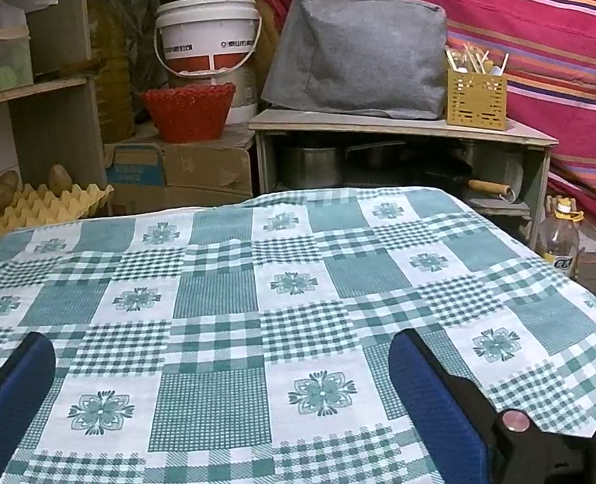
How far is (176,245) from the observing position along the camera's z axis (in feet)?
1.60

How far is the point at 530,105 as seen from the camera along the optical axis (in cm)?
112.1

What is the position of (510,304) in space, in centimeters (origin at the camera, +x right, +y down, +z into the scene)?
(21.4, 6.2, 36.4)

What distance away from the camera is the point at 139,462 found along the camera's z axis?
8.40 inches

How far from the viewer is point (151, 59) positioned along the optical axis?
1.05m

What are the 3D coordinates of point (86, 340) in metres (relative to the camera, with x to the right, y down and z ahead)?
(-0.182, 0.090, 0.317)

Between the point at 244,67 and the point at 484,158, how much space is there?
2.311ft

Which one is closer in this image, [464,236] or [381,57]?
[464,236]

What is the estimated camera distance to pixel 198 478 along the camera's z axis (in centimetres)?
20.8

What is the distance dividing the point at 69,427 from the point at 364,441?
7.82 inches

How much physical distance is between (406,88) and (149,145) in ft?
2.04

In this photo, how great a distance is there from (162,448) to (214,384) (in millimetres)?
68

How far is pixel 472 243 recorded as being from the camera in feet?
1.58

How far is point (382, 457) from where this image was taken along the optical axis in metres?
0.23

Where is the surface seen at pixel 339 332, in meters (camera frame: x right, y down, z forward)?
(0.037, 0.076, 0.341)

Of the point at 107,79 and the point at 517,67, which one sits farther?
the point at 517,67

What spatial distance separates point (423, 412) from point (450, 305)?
30.5 centimetres

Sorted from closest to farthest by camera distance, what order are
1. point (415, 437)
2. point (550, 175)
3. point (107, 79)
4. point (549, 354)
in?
point (415, 437) < point (549, 354) < point (107, 79) < point (550, 175)

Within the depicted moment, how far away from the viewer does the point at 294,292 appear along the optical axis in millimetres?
396

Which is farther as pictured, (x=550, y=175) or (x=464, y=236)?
(x=550, y=175)

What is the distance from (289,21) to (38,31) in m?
0.64

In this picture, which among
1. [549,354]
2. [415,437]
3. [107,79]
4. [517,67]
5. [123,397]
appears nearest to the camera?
[415,437]

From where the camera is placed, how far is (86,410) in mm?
245
